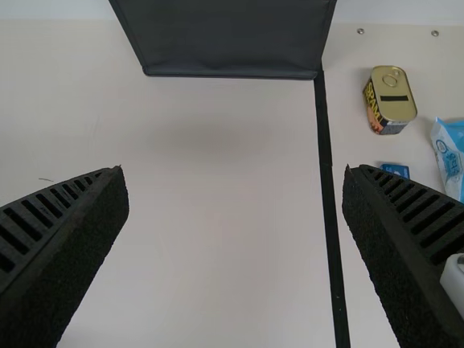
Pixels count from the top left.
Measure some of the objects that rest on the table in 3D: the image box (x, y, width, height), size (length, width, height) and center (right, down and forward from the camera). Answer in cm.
- spam can: [363, 66, 54, 69], [10.3, 6.2, 4.4], [23.9, -11.1, 46.9] cm

